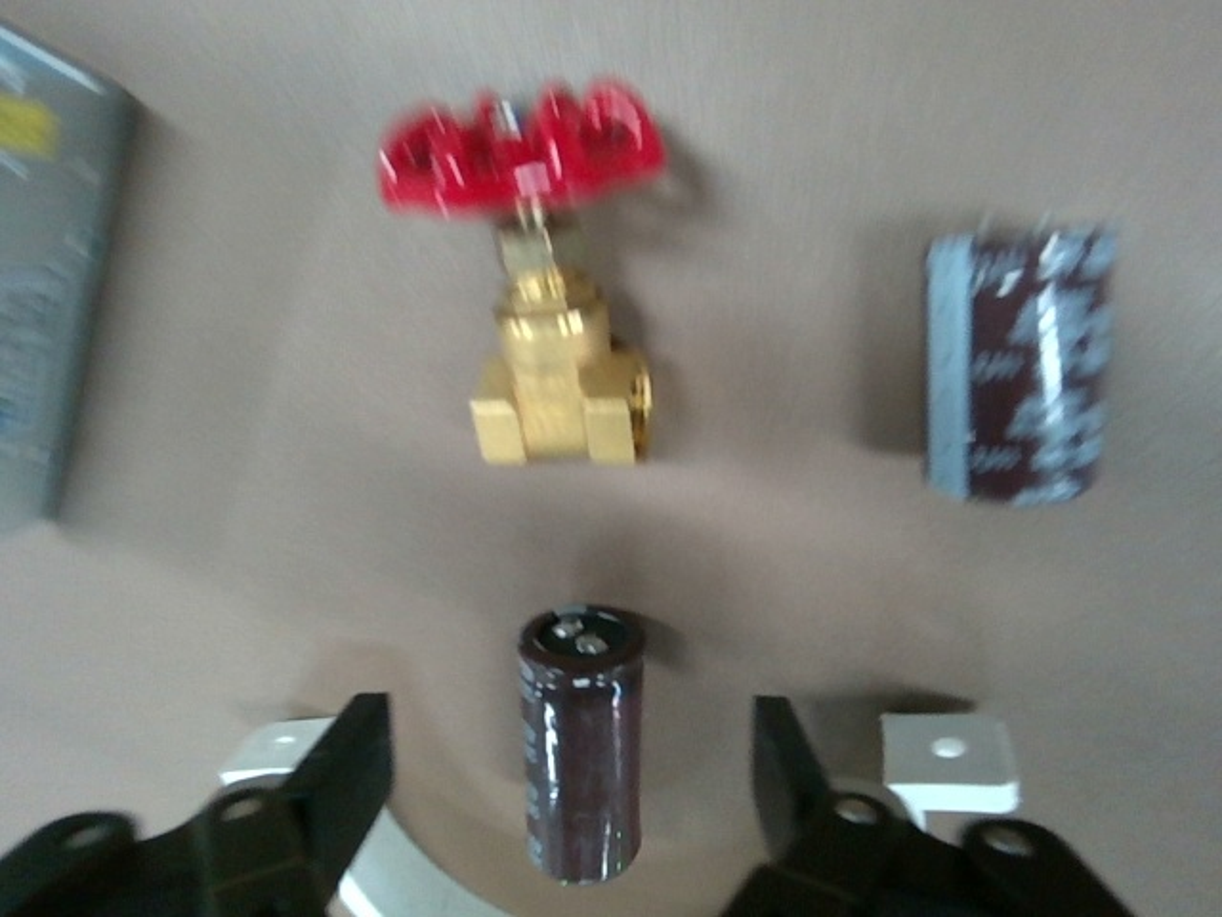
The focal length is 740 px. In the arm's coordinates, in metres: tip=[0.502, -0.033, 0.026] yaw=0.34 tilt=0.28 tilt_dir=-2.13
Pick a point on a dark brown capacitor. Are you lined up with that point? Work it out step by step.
Dark brown capacitor: pixel (579, 650)
Where the gripper would land: (575, 735)
Offset right in the image ≈ 0.000 m
Offset up in the image ≈ 0.017 m
Image right, in the arm's axes = (cos(yaw), sin(yaw)) = (cos(0.34), sin(0.34)) = (0.943, 0.333)
Image up, in the arm's axes = (-sin(yaw), cos(yaw)) = (-0.333, 0.943)
Move = offset right × image right + offset up × image up = 0.000 × (0.943, 0.333) + 0.017 × (-0.333, 0.943) = (-0.006, 0.016) m
Target = tip + move = (0.502, -0.033) + (-0.006, 0.016) = (0.496, -0.017) m
Distance to move = √((-0.006)² + 0.016²) = 0.017 m
Lined up (within 0.02 m)? 0.017 < 0.02, so yes
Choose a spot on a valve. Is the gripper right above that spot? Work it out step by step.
Valve: pixel (566, 392)
Where the gripper would land: (575, 735)
Offset right in the image ≈ 0.001 m
Offset up in the image ≈ 0.078 m
Image right, in the arm's axes = (cos(yaw), sin(yaw)) = (cos(0.34), sin(0.34)) = (0.943, 0.333)
Image up, in the arm's axes = (-sin(yaw), cos(yaw)) = (-0.333, 0.943)
Move = offset right × image right + offset up × image up = 0.001 × (0.943, 0.333) + 0.078 × (-0.333, 0.943) = (-0.025, 0.074) m
Target = tip + move = (0.502, -0.033) + (-0.025, 0.074) = (0.477, 0.041) m
Distance to move = √((-0.025)² + 0.074²) = 0.078 m
Lined up (within 0.02 m)? 0.078 ≥ 0.02, so no
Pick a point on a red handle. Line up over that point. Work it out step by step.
Red handle: pixel (569, 151)
Where the gripper would land: (575, 735)
Offset right in the image ≈ 0.010 m
Offset up in the image ≈ 0.121 m
Image right, in the arm's axes = (cos(yaw), sin(yaw)) = (cos(0.34), sin(0.34)) = (0.943, 0.333)
Image up, in the arm's axes = (-sin(yaw), cos(yaw)) = (-0.333, 0.943)
Move = offset right × image right + offset up × image up = 0.010 × (0.943, 0.333) + 0.121 × (-0.333, 0.943) = (-0.031, 0.117) m
Target = tip + move = (0.502, -0.033) + (-0.031, 0.117) = (0.471, 0.084) m
Distance to move = √((-0.031)² + 0.117²) = 0.121 m
Lined up already (within 0.02 m)? 0.121 ≥ 0.02, so no
